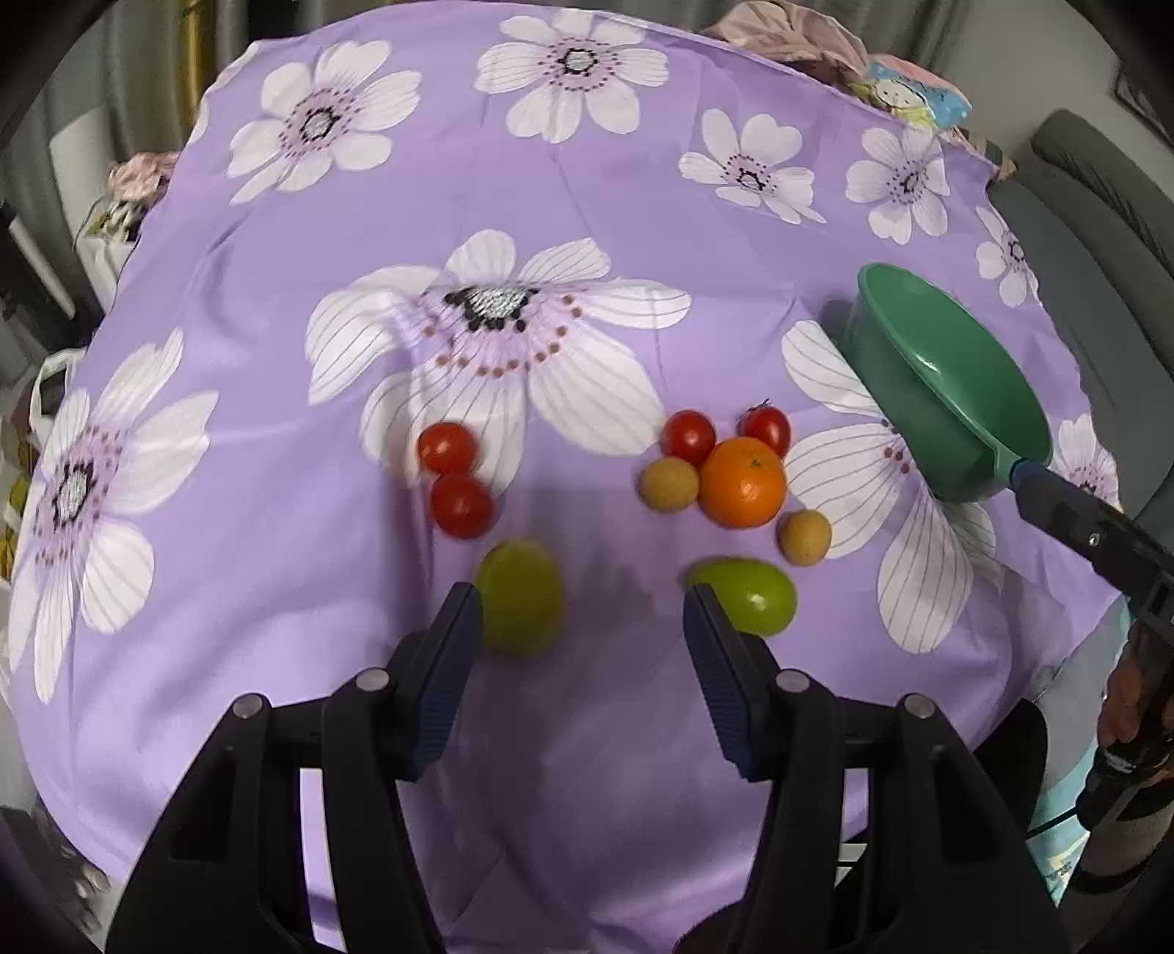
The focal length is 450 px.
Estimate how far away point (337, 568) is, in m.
0.143
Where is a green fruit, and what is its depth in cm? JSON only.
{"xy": [756, 594], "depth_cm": 16.2}
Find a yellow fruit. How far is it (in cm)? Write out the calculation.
Location: (670, 481)
Opposite edges: (638, 484), (698, 484)
Apparent span = 698 - 638 = 60 px
True span ≈ 2.7 cm
Distance = focal length × true span / apparent span = 450 × 2.7 / 60 = 20.2 cm
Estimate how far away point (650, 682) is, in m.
0.162
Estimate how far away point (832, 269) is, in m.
0.392
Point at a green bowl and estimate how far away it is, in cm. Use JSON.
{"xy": [968, 432], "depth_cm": 18.6}
